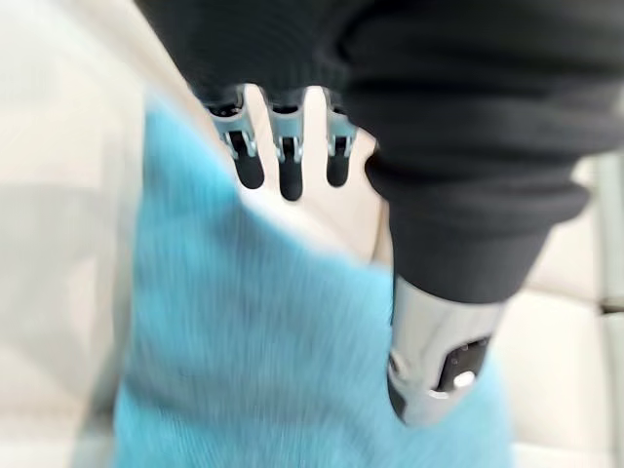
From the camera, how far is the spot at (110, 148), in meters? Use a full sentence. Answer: In camera coordinates, the spot at (110, 148) has a depth of 0.171 m.
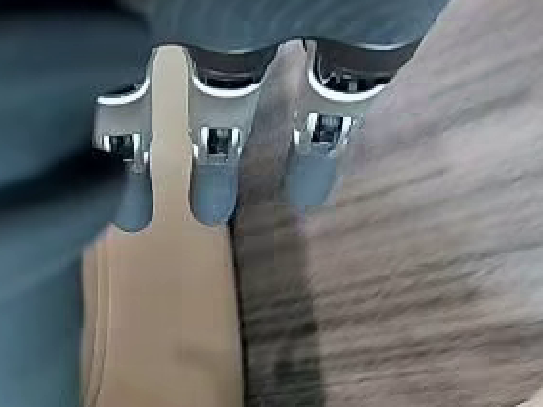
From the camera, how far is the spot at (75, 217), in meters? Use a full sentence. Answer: In camera coordinates, the spot at (75, 217) has a depth of 0.060 m.
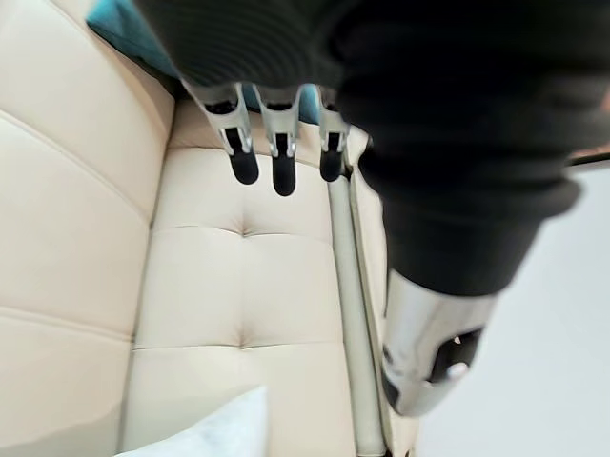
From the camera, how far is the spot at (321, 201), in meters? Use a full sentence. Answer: In camera coordinates, the spot at (321, 201) has a depth of 0.737 m.
